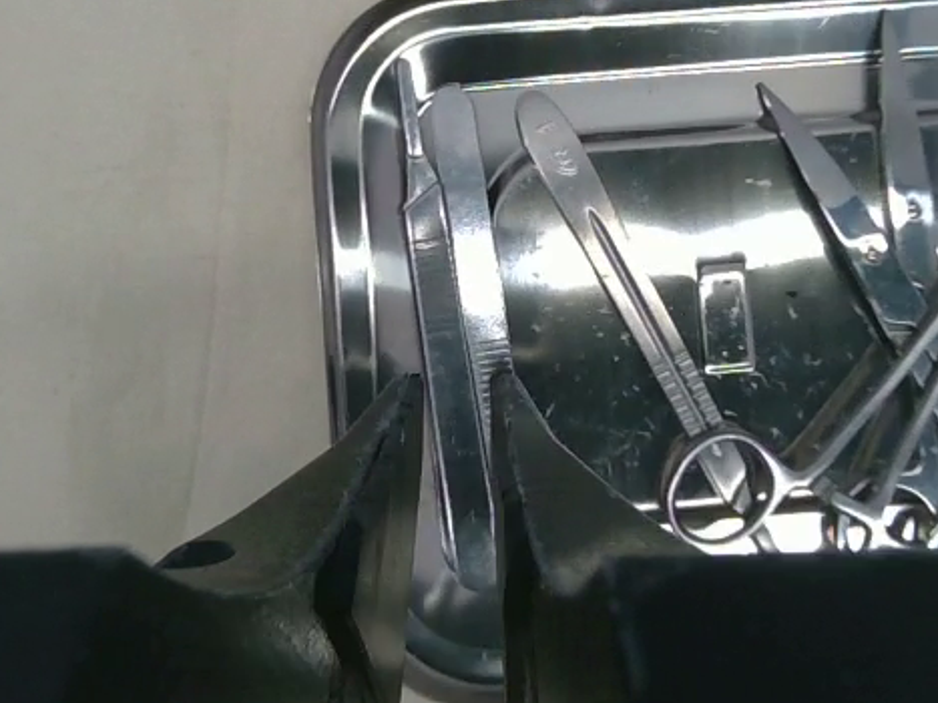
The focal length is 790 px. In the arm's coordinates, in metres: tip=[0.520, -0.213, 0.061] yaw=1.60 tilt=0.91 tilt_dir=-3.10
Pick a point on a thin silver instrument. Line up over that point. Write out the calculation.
Thin silver instrument: pixel (462, 491)
Spot straight below the gripper: (465, 373)
Error right in the image ≈ -0.001 m
Error up in the image ≈ -0.026 m
Image right, in the arm's axes = (cos(yaw), sin(yaw)) = (cos(1.60), sin(1.60)) = (-0.029, 1.000)
Image up, in the arm's axes = (-sin(yaw), cos(yaw)) = (-1.000, -0.029)
Move = error right × image right + error up × image up = -0.001 × (-0.029, 1.000) + (-0.026) × (-1.000, -0.029) = (0.026, 0.000) m
Goal = tip + move = (0.520, -0.213) + (0.026, 0.000) = (0.546, -0.213) m
Length of the move = √(0.026² + 0.000²) = 0.026 m
Lined up to begin with (within 0.02 m)? 0.026 ≥ 0.02, so no
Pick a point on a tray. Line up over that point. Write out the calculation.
Tray: pixel (651, 59)
Spot straight below the gripper: (465, 373)
Error right in the image ≈ 0.043 m
Error up in the image ≈ 0.075 m
Image right, in the arm's axes = (cos(yaw), sin(yaw)) = (cos(1.60), sin(1.60)) = (-0.029, 1.000)
Image up, in the arm's axes = (-sin(yaw), cos(yaw)) = (-1.000, -0.029)
Move = error right × image right + error up × image up = 0.043 × (-0.029, 1.000) + 0.075 × (-1.000, -0.029) = (-0.076, 0.041) m
Goal = tip + move = (0.520, -0.213) + (-0.076, 0.041) = (0.444, -0.172) m
Length of the move = √((-0.076)² + 0.041²) = 0.086 m
Lined up to begin with (within 0.02 m)? 0.086 ≥ 0.02, so no
